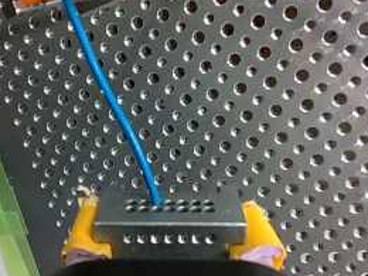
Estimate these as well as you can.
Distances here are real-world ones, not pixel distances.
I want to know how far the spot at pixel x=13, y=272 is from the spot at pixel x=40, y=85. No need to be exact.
~21 cm

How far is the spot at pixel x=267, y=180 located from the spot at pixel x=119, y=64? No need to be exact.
About 14 cm apart.

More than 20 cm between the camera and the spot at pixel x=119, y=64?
Yes.

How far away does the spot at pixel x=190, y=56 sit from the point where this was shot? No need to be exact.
Maybe 30 cm.

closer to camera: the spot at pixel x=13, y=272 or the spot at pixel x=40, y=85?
The nearer one is the spot at pixel x=40, y=85.

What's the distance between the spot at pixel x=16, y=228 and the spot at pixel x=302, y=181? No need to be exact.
The distance is about 27 cm.

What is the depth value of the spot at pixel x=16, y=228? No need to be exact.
It's 40 cm away.

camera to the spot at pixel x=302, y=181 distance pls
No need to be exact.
I'd estimate 31 cm.

